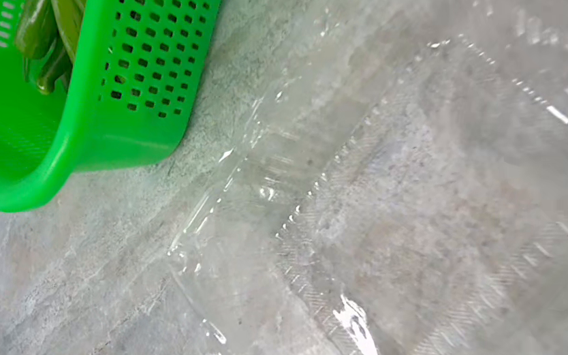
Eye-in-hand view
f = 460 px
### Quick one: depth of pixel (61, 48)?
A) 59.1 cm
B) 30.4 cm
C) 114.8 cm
B)

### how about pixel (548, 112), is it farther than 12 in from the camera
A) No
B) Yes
A)

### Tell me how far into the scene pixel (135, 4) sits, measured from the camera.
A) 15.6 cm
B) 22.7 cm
B)

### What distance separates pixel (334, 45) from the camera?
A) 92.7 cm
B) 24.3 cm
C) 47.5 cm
B)

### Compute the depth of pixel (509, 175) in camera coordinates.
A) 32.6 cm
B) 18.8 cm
B)

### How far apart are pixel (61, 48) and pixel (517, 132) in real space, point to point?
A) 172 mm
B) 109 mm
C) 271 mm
C)

